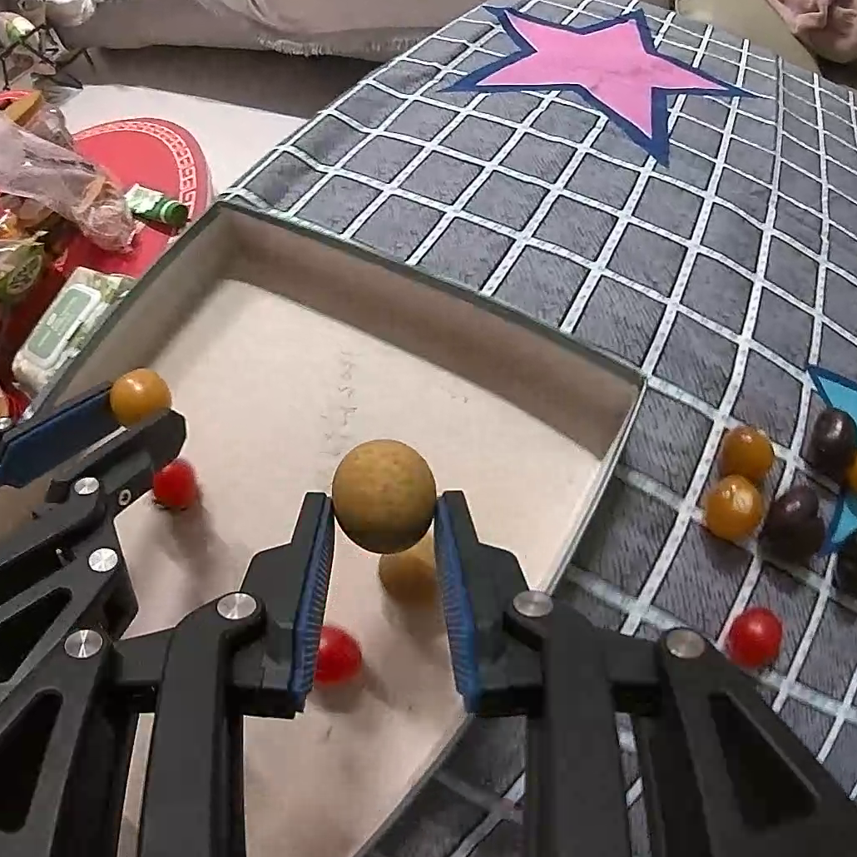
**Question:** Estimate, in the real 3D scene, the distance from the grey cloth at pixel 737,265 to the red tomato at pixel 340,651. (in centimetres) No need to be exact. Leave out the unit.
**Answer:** 24

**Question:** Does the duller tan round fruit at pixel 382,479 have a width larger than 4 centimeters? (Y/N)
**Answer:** N

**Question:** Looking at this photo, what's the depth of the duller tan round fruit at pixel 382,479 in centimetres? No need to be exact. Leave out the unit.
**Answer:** 11

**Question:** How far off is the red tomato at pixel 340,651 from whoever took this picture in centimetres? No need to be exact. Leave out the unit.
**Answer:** 14

